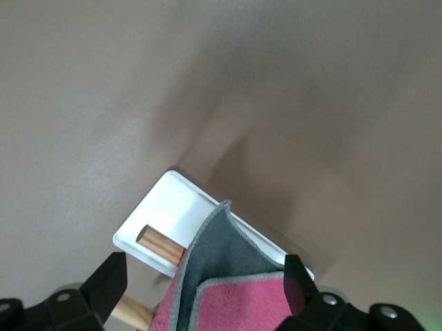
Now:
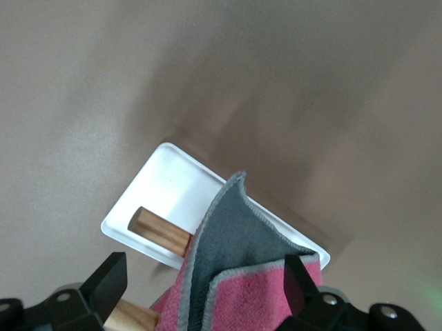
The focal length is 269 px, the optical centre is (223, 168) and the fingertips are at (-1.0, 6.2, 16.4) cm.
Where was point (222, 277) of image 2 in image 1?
[207, 284]
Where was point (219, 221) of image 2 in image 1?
[209, 239]
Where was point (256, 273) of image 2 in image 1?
[235, 283]
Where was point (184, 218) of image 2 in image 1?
[182, 235]
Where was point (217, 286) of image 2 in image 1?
[203, 291]
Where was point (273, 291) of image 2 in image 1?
[249, 299]
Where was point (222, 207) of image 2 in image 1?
[211, 227]
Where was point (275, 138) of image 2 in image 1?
[265, 170]
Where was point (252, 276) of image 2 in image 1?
[232, 285]
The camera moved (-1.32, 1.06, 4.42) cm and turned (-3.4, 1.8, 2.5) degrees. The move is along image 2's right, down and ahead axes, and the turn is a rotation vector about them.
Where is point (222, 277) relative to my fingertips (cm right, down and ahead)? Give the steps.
In image 1: (207, 284)
Lens distortion: small
Corrected for the turn = (207, 284) rotated by (3.4, -1.8, -2.5) degrees = (204, 266)
Disparity in x = 204 - 222 = -18 px
Pixels from centre = 204 - 223 = -19 px
Depth = (focal length * move right - pixels from centre * move ahead) / disparity = (269 * (-1.32) - (-19) * 4.42) / (-18) = (-355.08 - (-83.98)) / (-18) = -271.1 / (-18) = 15.1 cm
Right of the camera = (x - centre x) * depth / focal length = (222 - 223) * 15.1 / 269 = -0.1 cm
Down from the camera = (y - centre y) * depth / focal length = (277 - 168) * 15.1 / 269 = 6.1 cm
Offset = (right, down, depth) - fingertips = (-0.1, 6.1, 15.1) - (-1.0, 6.2, 16.4) = (0.9, -0.1, -1.3) cm
Would the fingertips close on that exact spot? yes
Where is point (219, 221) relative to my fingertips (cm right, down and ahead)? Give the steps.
In image 1: (209, 239)
Lens distortion: small
Corrected for the turn = (209, 239) rotated by (3.4, -1.8, -2.5) degrees = (203, 223)
Disparity in x = 203 - 219 = -16 px
Pixels from centre = 203 - 223 = -20 px
Depth = (focal length * move right - pixels from centre * move ahead) / disparity = (269 * (-1.32) - (-20) * 4.42) / (-16) = (-355.08 - (-88.4)) / (-16) = -266.68 / (-16) = 16.7 cm
Right of the camera = (x - centre x) * depth / focal length = (219 - 223) * 16.7 / 269 = -0.2 cm
Down from the camera = (y - centre y) * depth / focal length = (221 - 168) * 16.7 / 269 = 3.3 cm
Offset = (right, down, depth) - fingertips = (-0.2, 3.3, 16.7) - (-1.0, 6.2, 16.4) = (0.8, -2.9, 0.3) cm
Would the fingertips close on that exact spot? no
